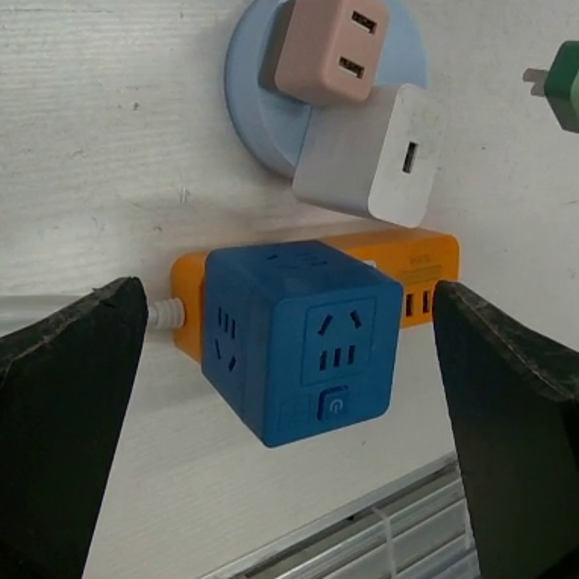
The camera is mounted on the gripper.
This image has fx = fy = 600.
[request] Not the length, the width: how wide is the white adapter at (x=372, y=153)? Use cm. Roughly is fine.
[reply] ~6 centimeters
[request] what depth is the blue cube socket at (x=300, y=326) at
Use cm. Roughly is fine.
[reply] ~21 centimeters
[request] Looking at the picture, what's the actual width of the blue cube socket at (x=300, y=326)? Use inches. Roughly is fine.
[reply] ~3 inches
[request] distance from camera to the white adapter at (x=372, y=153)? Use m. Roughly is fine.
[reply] ~0.23 meters
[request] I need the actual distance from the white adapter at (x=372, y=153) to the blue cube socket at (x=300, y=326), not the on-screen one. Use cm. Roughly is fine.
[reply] ~7 centimeters
